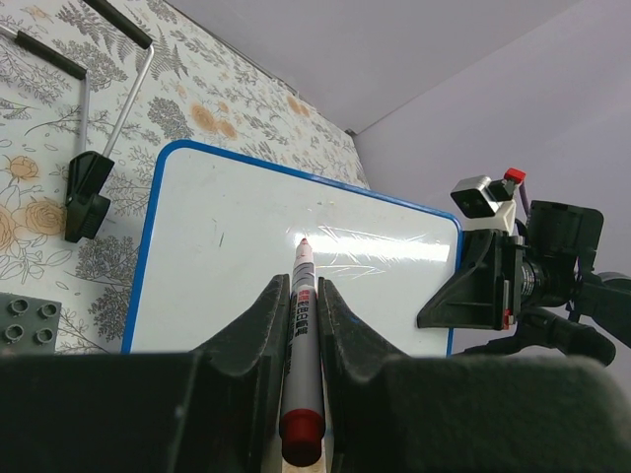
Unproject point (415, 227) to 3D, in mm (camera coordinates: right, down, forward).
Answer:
(102, -12, 367)

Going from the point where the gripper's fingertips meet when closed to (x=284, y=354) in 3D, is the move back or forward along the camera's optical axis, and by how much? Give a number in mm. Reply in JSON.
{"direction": "back", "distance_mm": 45}

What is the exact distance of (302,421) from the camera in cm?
7.7

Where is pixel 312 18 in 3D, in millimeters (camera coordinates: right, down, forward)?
(7, -370, 640)

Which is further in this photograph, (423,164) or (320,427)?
(423,164)

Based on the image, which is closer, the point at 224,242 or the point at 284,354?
the point at 284,354

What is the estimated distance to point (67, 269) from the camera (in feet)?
0.878

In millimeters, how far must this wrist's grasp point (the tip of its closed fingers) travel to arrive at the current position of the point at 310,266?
16

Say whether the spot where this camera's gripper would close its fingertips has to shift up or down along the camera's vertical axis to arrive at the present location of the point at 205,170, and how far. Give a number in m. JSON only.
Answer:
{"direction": "up", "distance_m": 0.068}

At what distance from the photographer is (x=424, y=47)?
0.768m

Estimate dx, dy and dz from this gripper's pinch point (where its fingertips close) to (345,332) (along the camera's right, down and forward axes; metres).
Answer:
(0.010, 0.004, -0.059)

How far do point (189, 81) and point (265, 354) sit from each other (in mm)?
480

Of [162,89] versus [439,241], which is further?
[162,89]

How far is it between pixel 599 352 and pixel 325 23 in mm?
629

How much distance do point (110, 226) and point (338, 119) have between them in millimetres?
706

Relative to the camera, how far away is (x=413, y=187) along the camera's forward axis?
89.2 centimetres

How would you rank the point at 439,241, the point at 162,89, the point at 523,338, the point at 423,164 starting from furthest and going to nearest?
the point at 423,164 → the point at 523,338 → the point at 162,89 → the point at 439,241

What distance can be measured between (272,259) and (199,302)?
6.3 centimetres

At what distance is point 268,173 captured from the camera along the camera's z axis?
301 millimetres

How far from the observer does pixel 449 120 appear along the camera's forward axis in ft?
2.830

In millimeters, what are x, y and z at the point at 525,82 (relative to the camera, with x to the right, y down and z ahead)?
(445, -322, 780)

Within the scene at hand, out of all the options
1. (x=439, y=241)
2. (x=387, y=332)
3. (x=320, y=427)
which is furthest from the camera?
(x=439, y=241)

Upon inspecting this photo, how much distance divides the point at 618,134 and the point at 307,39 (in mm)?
582

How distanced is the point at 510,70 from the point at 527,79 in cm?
4.2

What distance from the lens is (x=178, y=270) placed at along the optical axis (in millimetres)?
269

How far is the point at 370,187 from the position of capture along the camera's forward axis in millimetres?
959

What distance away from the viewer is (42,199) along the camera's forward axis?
0.273 metres
